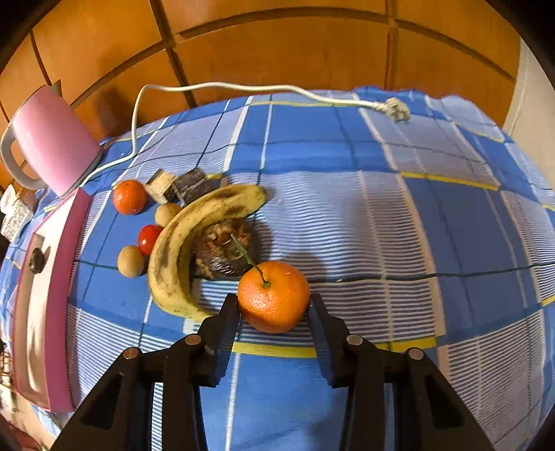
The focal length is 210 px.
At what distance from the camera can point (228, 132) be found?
0.24 m

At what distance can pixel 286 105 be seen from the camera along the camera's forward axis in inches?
10.31

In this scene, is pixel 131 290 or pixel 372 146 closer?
pixel 131 290

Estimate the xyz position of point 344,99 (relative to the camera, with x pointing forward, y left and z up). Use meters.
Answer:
(0.262, -0.110, 0.221)

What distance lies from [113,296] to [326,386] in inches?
7.18

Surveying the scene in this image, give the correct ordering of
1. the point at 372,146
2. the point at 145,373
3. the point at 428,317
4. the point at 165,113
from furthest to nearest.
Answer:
the point at 165,113 → the point at 372,146 → the point at 428,317 → the point at 145,373

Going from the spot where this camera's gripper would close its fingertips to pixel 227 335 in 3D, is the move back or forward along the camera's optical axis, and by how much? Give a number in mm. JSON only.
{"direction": "back", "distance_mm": 40}

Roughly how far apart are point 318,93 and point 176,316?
1.179 feet

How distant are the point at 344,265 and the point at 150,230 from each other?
0.15m

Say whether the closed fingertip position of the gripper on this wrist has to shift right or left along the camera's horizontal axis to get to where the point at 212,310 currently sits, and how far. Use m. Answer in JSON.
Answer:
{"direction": "left", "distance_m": 0.042}

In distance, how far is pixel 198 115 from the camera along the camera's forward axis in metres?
0.30

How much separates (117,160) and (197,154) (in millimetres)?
175

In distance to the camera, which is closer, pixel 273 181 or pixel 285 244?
pixel 285 244

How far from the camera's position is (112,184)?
0.751ft

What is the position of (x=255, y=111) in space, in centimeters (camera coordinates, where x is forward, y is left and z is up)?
(26.0, 2.5, 18.4)

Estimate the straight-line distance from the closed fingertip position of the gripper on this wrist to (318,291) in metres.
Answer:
0.03

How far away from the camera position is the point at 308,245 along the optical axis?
15.0 cm

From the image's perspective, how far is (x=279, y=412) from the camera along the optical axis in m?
0.09

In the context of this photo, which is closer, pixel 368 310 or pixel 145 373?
pixel 145 373

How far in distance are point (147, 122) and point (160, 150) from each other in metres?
0.20

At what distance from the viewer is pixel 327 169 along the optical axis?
187 millimetres

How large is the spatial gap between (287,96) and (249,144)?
137mm

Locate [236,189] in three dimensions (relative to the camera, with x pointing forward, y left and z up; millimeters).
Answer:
(162, 29, 41)

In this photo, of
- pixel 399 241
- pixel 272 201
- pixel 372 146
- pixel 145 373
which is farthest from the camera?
pixel 372 146

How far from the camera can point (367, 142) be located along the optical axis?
0.20m

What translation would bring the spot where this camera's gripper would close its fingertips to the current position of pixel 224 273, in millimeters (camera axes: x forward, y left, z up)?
(2, 32, 17)

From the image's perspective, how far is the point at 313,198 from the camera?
0.17 metres
